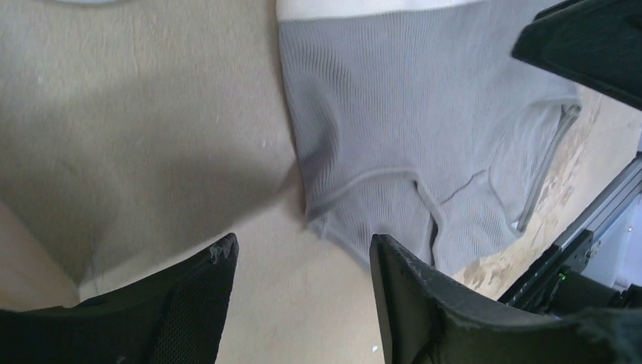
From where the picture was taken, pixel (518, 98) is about 26.8 cm away.
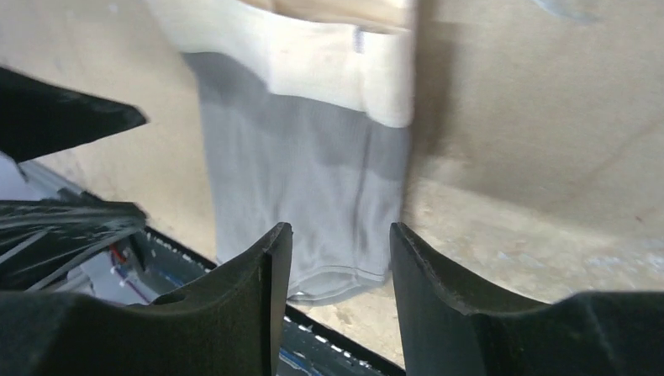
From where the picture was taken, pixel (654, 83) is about 10.4 cm away.
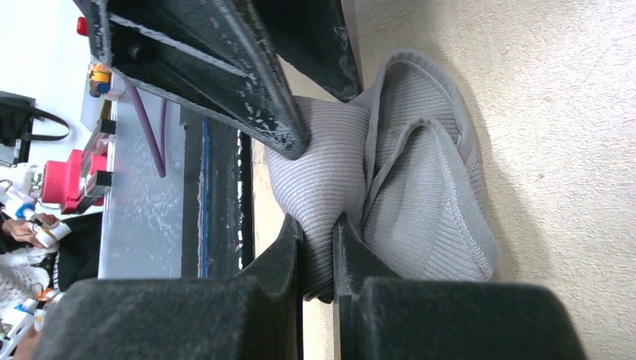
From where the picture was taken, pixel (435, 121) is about 13.4 cm away.
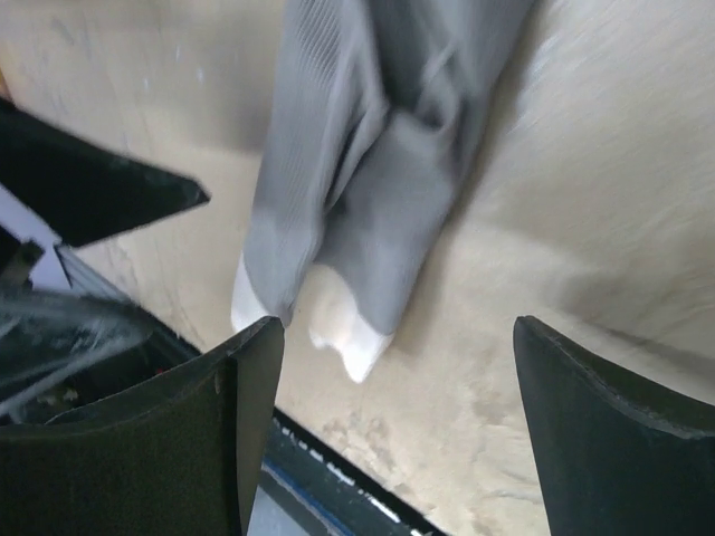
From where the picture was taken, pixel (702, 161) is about 10.6 cm away.
